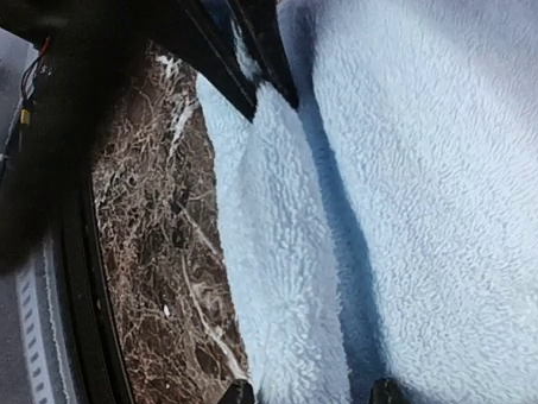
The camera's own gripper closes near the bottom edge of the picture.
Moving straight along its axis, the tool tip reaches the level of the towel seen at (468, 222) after 24mm.
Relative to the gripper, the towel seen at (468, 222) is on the right.
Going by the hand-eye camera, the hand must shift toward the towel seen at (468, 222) up.
